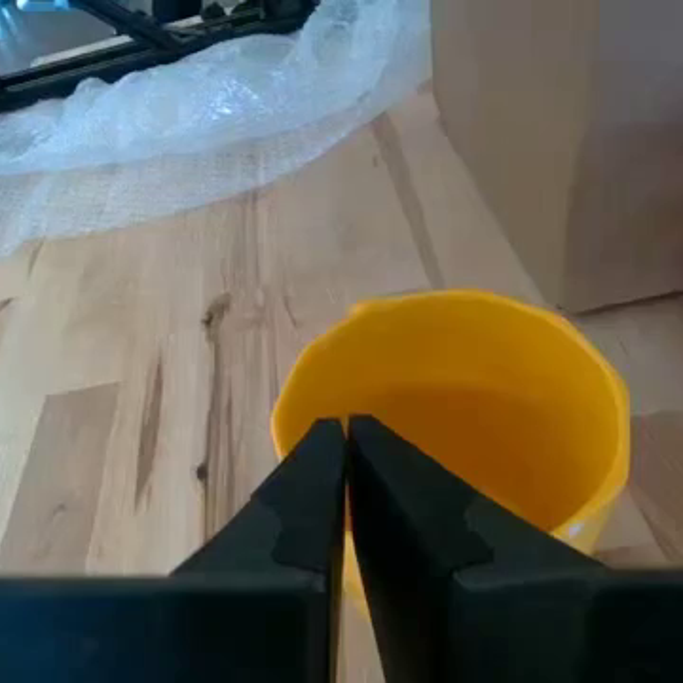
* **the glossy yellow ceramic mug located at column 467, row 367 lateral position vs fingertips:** Right: 43 millimeters.
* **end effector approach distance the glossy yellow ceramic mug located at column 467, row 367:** 81 millimeters.
